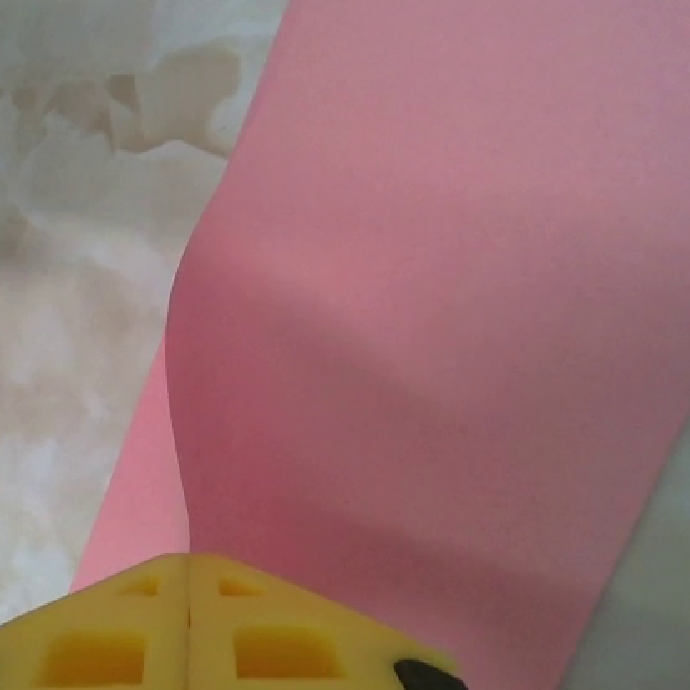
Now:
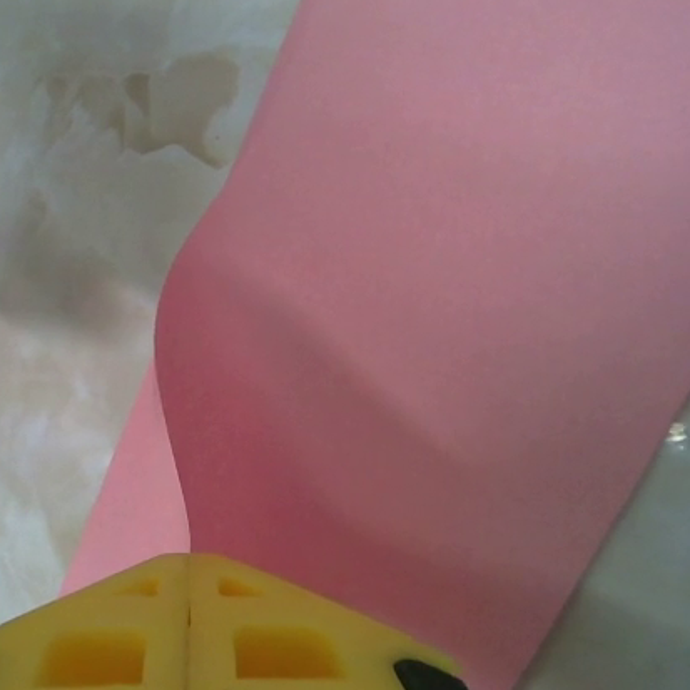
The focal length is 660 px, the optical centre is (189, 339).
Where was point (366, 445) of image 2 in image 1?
[442, 410]
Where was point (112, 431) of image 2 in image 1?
[141, 445]
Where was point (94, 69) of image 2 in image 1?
[67, 75]
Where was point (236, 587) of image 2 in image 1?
on the gripper
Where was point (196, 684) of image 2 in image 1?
on the gripper
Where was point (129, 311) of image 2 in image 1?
[144, 316]
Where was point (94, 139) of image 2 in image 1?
[77, 145]
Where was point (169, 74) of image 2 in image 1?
[158, 71]
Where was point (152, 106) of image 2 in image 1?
[143, 104]
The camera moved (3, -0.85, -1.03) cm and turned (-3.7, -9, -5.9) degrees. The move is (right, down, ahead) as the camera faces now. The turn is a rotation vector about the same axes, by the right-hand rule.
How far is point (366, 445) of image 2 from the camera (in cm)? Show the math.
In image 1: (442, 410)
Lens distortion: small
Without the rotation = (442, 410) rotated by (3.7, 9, 5.9) degrees = (560, 404)
Shift in x = 560 - 366 = 194 px
Pixels from centre = 560 - 189 = 371 px
Depth = (focal length * move right - pixels from centre * move ahead) / shift = (660 * 3 - 371 * (-1.03)) / 194 = (1980 - (-382.13)) / 194 = 2362.13 / 194 = 12.2 cm
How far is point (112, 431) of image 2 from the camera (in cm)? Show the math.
In image 1: (141, 445)
Lens distortion: small
Without the rotation = (141, 445) rotated by (3.7, 9, 5.9) degrees = (236, 402)
Shift in x = 236 - 112 = 124 px
Pixels from centre = 236 - 189 = 47 px
Depth = (focal length * move right - pixels from centre * move ahead) / shift = (660 * 3 - 47 * (-1.03)) / 124 = (1980 - (-48.41)) / 124 = 2028.41 / 124 = 16.4 cm
